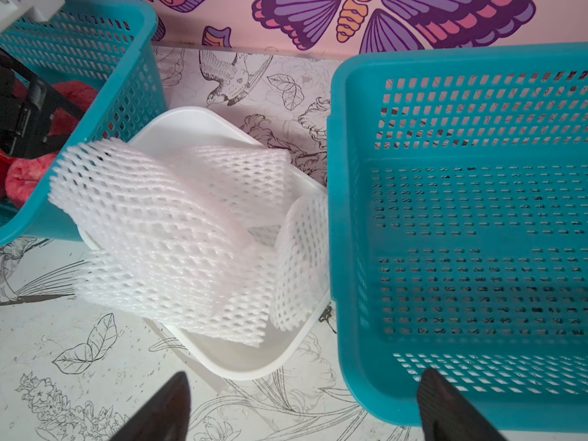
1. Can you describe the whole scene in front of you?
I see a light surface printed with plants and birds, with teal perforated baskets and a white container standing on it. The white container holds netted foam pieces, the basket on the right looks empty, and the one at the left has something red and soft-looking in it. Behind them is a pink surface with purple butterflies.
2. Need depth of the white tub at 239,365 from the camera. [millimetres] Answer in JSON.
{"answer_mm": 208}
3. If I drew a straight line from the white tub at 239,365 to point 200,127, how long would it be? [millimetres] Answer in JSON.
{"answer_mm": 224}
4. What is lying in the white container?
White, net-like foam pieces are lying in the white container.
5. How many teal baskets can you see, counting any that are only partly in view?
I can see two teal baskets.
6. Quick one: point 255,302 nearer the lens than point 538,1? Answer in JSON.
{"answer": true}
